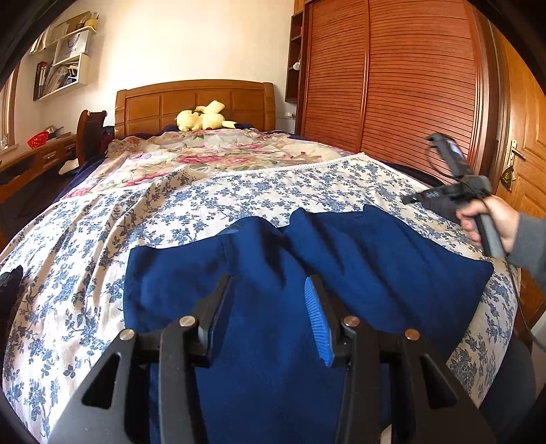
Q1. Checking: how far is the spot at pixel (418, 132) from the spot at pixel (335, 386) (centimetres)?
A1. about 104.6 centimetres

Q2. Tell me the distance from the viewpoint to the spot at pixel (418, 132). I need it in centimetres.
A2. about 72.7 centimetres

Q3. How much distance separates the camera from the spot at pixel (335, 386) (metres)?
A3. about 0.129 metres

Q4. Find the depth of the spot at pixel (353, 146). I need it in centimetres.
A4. about 115.1 centimetres

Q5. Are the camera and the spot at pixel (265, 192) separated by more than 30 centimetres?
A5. yes

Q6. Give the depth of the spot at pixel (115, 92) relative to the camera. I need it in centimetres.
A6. about 114.0 centimetres

